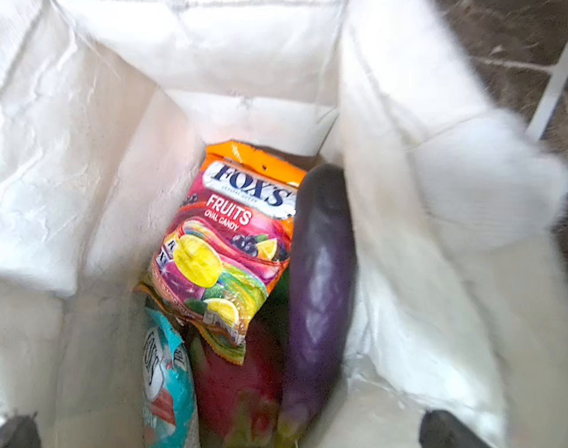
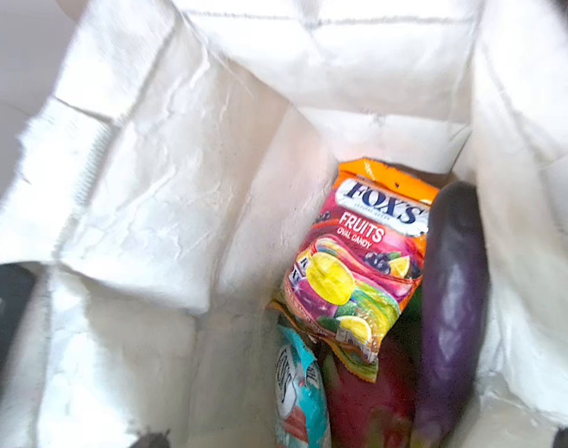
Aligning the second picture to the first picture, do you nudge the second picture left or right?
left
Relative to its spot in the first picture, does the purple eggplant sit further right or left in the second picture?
right
